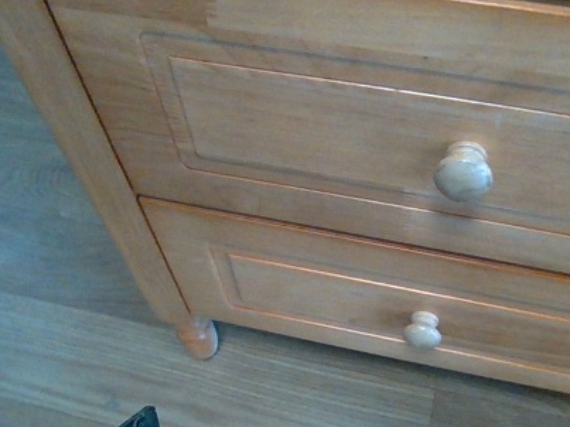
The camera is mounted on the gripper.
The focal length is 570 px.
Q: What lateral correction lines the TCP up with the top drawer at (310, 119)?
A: About 21 millimeters to the left.
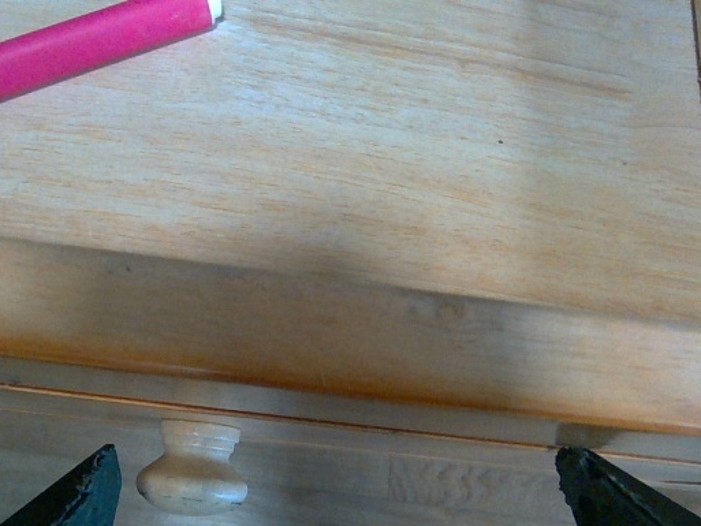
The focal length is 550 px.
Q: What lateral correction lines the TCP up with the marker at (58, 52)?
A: About 76 millimeters to the left.
